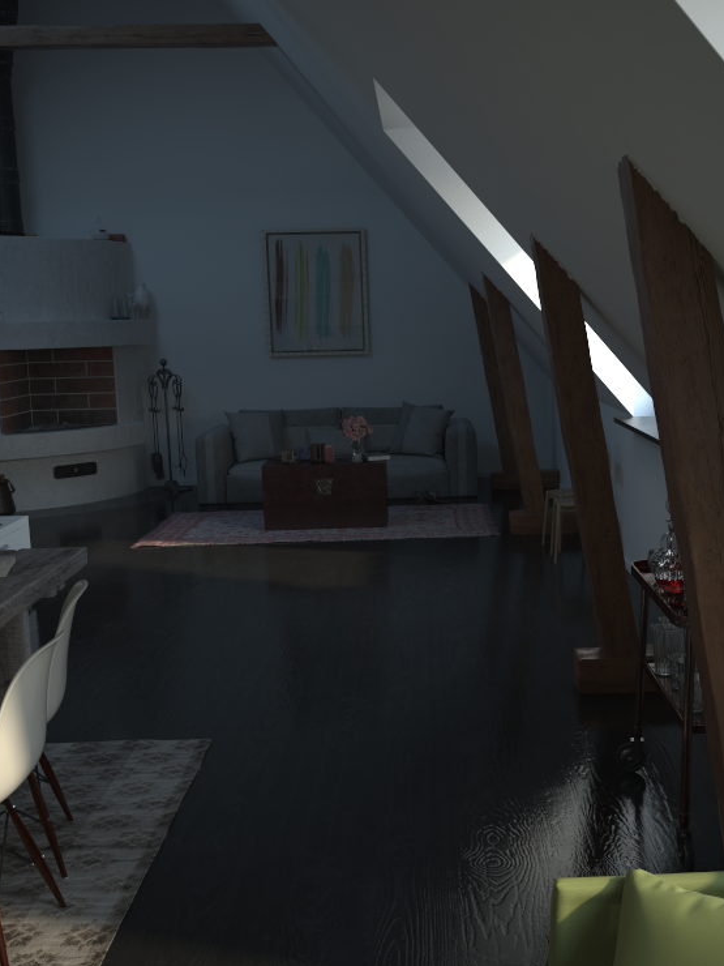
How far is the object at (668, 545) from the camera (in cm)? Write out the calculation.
Opposite edges: (667, 503), (683, 593)
Actual span ≈ 27.2 cm
Span in the image = √((683 - 667)² + (593 - 503)²) = 91 px
Focal length ≈ 1160 px
Depth = focal length × actual span / span in the image = 1160 × 27.2 / 91 = 346.7 cm
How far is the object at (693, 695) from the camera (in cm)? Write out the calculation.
Opposite edges: (693, 667), (697, 713)
Actual span ≈ 13.5 cm
Span in the image = √((697 - 693)² + (713 - 667)²) = 46 px
Depth = focal length × actual span / span in the image = 1160 × 13.5 / 46 = 340.4 cm
